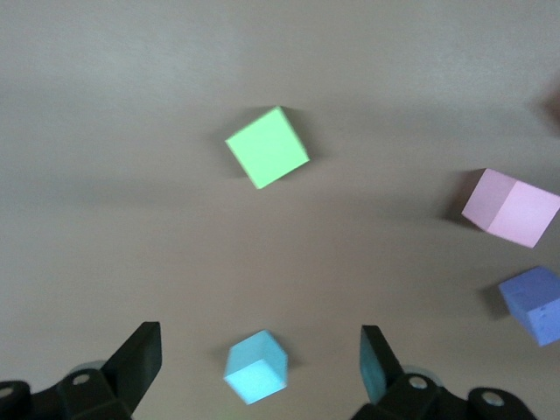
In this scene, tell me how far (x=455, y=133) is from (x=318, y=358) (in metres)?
0.366

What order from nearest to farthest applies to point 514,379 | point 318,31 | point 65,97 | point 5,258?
point 318,31 < point 65,97 < point 5,258 < point 514,379

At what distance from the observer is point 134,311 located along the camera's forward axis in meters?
0.488

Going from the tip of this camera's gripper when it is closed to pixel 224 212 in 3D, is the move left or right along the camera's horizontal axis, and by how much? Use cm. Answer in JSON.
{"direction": "left", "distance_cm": 6.4}

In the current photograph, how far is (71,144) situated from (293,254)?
0.305 metres

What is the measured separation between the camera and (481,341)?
49.5 cm

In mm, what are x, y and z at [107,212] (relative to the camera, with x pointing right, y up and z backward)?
(-226, 2, -435)

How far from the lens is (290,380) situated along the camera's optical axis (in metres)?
0.529

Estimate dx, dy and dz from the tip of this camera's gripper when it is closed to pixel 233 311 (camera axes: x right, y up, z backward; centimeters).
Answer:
(-6.1, -7.7, -32.1)

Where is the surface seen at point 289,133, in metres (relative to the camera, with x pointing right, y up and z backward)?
(0.006, 0.080, -0.339)

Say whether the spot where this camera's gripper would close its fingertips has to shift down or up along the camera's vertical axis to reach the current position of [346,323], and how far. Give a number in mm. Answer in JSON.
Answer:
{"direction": "down", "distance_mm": 96}

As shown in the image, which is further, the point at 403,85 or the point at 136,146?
the point at 136,146

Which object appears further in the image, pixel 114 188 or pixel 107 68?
pixel 114 188

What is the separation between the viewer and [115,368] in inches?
4.50

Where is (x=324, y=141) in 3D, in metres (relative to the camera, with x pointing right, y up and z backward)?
(0.049, 0.085, -0.400)

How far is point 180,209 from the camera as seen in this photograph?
0.432 metres

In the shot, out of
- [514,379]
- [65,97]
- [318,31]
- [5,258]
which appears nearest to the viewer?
[318,31]

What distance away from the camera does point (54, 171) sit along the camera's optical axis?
1.369 feet

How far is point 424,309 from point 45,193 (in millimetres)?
530

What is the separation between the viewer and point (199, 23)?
1.177 ft

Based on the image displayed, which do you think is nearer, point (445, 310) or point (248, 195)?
point (248, 195)

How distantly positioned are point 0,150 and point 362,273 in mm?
481

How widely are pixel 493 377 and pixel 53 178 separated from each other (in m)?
0.687

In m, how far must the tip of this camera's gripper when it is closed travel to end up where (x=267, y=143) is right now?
0.223

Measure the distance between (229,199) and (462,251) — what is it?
0.312m

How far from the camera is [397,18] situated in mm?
355

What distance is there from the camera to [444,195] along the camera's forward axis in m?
0.421
